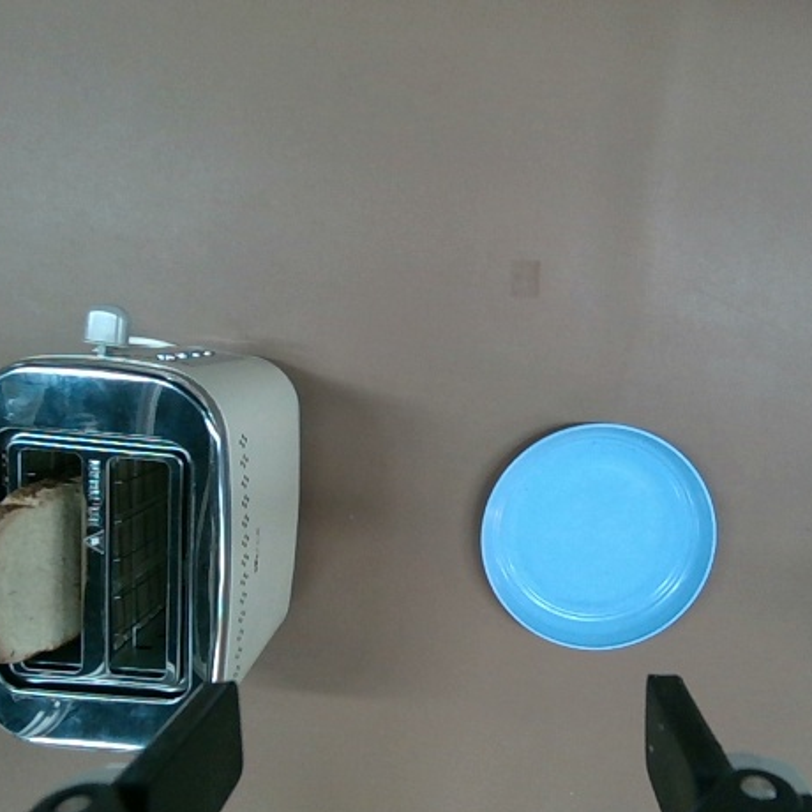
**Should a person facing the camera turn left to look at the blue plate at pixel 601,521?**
Yes

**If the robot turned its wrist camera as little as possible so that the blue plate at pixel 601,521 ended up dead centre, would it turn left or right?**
Right

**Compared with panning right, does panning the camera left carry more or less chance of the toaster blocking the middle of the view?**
More

